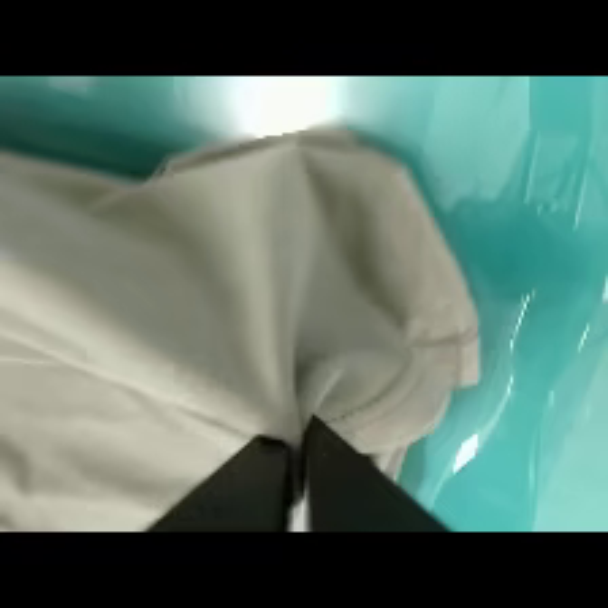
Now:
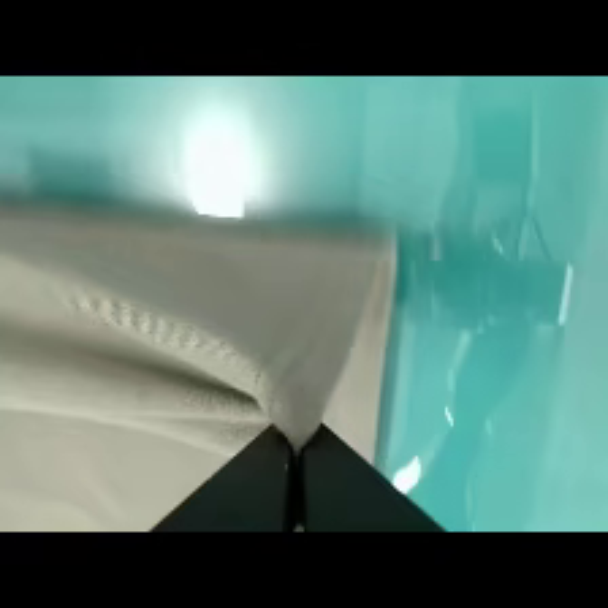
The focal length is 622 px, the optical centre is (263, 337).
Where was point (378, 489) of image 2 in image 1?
on the gripper
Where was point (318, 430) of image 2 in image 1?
on the gripper
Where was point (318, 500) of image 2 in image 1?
on the gripper
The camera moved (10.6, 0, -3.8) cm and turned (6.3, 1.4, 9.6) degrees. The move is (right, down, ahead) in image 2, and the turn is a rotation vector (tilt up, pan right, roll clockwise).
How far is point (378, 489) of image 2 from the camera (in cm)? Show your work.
Same point in image 1: it moves with the camera, so can't triangulate
Estimated depth ≈ 11.7 cm
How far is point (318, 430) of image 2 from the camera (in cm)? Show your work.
Same point in image 1: it moves with the camera, so can't triangulate
Estimated depth ≈ 15.3 cm
